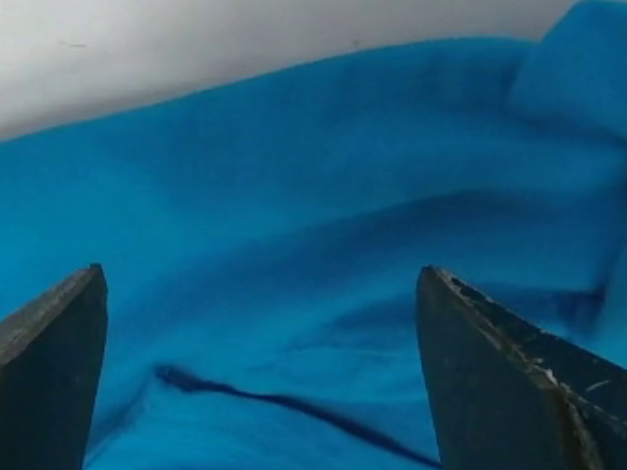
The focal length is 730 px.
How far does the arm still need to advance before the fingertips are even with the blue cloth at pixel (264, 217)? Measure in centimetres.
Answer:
4.1
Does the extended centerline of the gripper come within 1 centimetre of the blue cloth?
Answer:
no
